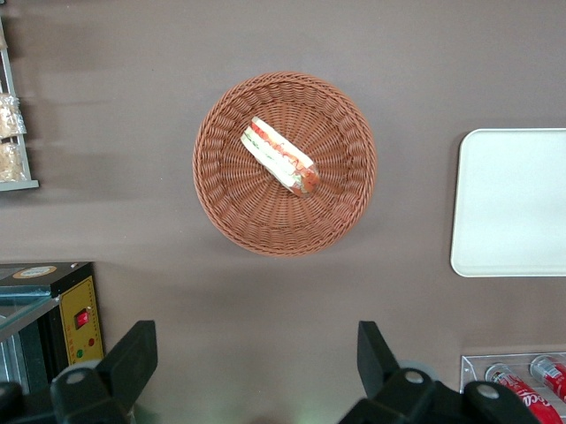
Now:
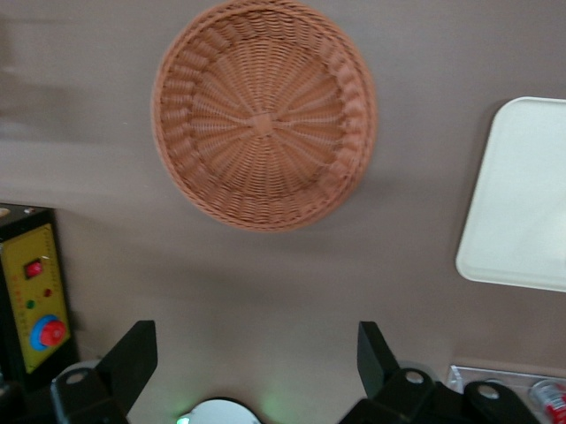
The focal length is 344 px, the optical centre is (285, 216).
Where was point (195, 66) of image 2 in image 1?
[225, 127]
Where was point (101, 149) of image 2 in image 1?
[139, 203]
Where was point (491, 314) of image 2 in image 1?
[485, 304]
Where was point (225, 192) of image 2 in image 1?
[254, 227]
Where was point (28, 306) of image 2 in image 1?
[78, 355]
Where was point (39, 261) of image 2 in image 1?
[85, 311]
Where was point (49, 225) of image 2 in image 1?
[90, 277]
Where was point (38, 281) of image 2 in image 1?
[85, 330]
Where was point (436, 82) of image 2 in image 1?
[414, 123]
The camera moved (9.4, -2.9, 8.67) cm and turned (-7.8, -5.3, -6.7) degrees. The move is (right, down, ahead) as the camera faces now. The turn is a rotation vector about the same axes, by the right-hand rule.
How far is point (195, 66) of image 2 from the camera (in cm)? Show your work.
In image 1: (225, 127)
Lens distortion: small
Corrected for the turn = (225, 127) rotated by (7.8, 5.3, 6.7) degrees = (269, 71)
Disparity in x = 269 − 195 = 74 px
Pixels from centre = 269 − 285 = -16 px
Depth = (focal length × move right − pixels from centre × move ahead) / disparity = (344 × 9.4 − (-16) × 8.67) / 74 = (3233.6 − (-138.72)) / 74 = 3372.32 / 74 = 45.6 cm
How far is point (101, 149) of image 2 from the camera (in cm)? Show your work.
In image 1: (139, 203)
Lens distortion: small
Corrected for the turn = (139, 203) rotated by (7.8, 5.3, 6.7) degrees = (178, 142)
Disparity in x = 178 − 101 = 77 px
Pixels from centre = 178 − 285 = -107 px
Depth = (focal length × move right − pixels from centre × move ahead) / disparity = (344 × 9.4 − (-107) × 8.67) / 77 = (3233.6 − (-927.69)) / 77 = 4161.29 / 77 = 54.0 cm
